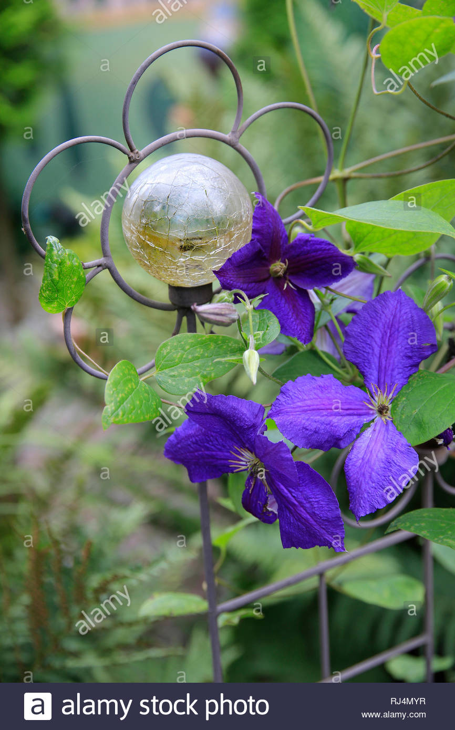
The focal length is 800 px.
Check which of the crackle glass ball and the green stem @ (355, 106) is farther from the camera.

green stem

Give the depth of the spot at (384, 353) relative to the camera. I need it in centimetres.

54.1

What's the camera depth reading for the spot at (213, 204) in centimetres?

53.3

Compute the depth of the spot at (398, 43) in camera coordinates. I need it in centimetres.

53.0

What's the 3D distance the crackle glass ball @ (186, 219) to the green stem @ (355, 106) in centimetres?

18.9

